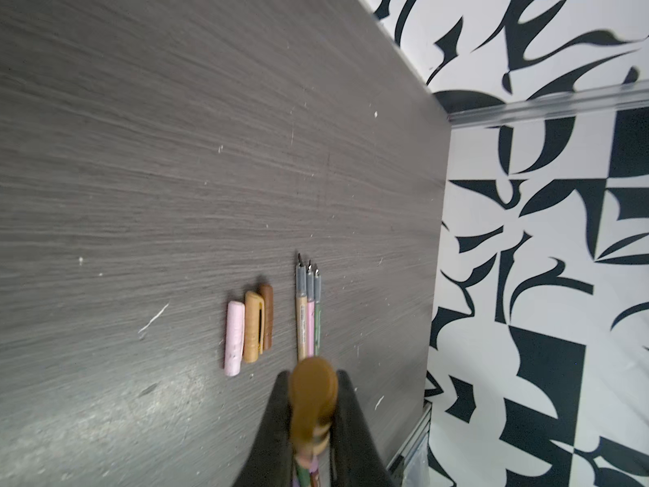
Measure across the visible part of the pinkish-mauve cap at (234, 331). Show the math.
Real size ≈ 5.9 cm
Edge pixels: (232, 376), (237, 301)
Size in the image = √((237 - 232)² + (376 - 301)²) = 75 px
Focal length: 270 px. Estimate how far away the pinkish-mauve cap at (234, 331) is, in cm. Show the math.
Distance from the camera = focal length × real size / size in the image = 270 × 5.9 / 75 = 21.2 cm
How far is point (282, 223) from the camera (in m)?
0.274
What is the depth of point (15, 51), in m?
0.131
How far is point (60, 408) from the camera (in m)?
0.155
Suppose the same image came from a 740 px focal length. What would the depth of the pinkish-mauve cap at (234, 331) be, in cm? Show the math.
Distance from the camera = focal length × real size / size in the image = 740 × 5.9 / 75 = 58.2 cm
